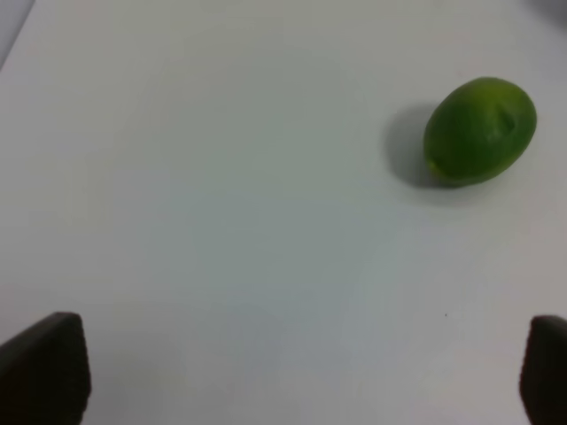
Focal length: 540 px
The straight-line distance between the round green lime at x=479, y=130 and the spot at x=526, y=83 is 5.4 inches.
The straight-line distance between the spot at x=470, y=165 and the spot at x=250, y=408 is 8.5 inches.
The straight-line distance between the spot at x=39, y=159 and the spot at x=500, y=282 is 13.9 inches.
